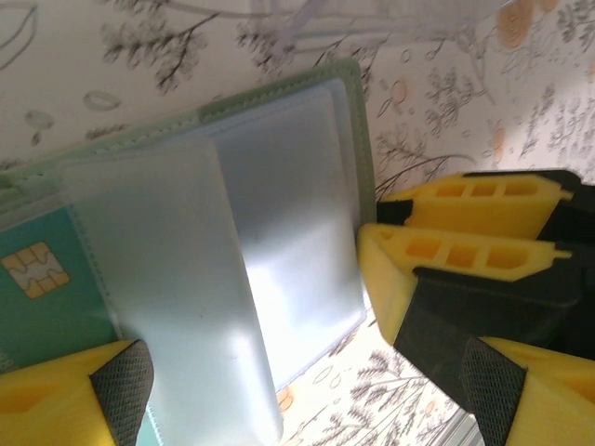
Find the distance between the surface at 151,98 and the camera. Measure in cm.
About 8.9 centimetres
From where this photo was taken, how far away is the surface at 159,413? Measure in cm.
About 10.8 centimetres
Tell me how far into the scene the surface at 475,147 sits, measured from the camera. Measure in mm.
About 190 millimetres
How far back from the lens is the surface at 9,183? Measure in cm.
About 7.6 centimetres
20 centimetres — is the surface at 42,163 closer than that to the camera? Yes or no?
Yes
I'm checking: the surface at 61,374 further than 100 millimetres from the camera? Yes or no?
No
